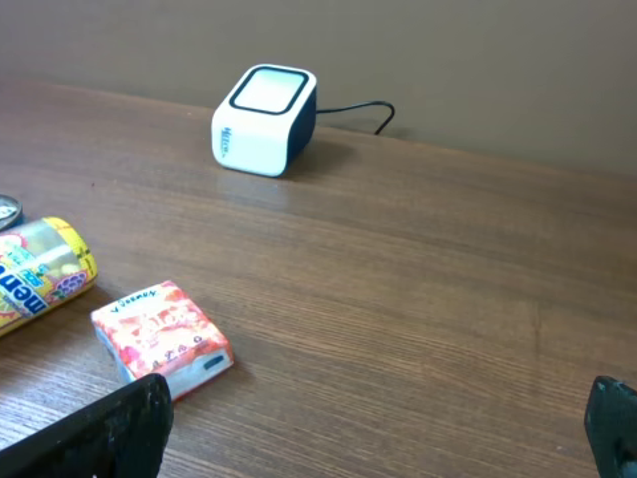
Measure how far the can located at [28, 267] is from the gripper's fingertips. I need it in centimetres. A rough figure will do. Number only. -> 28
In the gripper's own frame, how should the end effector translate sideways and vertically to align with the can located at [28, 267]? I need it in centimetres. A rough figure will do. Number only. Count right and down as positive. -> (-22, 6)
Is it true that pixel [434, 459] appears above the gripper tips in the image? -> no
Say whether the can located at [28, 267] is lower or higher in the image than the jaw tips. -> higher
